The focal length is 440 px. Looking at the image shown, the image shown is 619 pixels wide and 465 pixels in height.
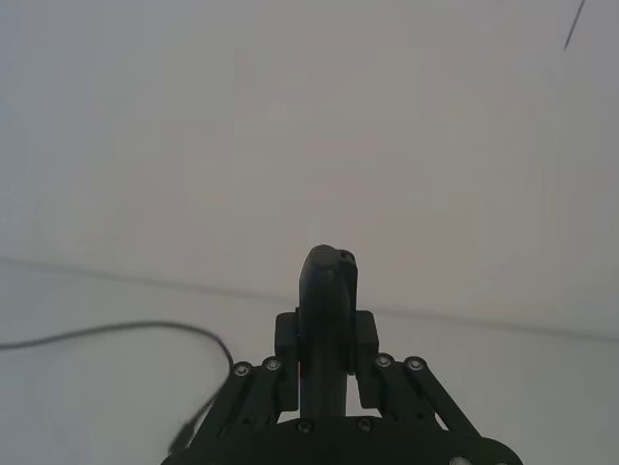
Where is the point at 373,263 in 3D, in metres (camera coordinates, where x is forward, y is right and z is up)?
(0.565, 0.082, -0.040)

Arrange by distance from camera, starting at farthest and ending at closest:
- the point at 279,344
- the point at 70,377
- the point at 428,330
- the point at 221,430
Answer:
the point at 428,330
the point at 70,377
the point at 279,344
the point at 221,430

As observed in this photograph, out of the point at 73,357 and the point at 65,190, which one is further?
the point at 65,190

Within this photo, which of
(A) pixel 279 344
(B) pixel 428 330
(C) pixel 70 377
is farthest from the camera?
(B) pixel 428 330

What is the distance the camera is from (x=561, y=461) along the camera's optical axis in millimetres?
347

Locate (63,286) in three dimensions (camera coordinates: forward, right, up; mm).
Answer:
(573, -326, -71)

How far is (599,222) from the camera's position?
494 mm

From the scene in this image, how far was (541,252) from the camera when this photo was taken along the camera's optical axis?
518 mm

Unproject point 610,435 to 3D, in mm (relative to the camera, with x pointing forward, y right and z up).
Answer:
(373, 262, -177)

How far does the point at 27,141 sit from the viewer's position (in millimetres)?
567

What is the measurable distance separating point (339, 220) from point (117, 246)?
0.319 meters

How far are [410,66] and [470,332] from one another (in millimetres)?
309

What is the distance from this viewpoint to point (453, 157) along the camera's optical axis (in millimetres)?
493

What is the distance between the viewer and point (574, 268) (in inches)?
20.38

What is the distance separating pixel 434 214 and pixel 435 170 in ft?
0.180

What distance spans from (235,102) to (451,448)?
468 mm

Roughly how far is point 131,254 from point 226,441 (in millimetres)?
564

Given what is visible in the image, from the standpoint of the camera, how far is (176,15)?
0.476 m

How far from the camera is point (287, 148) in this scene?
52.1cm

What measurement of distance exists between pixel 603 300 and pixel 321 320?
514 mm

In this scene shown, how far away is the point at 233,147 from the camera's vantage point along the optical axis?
0.533m

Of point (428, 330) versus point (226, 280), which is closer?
point (428, 330)

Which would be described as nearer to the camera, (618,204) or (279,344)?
(279,344)
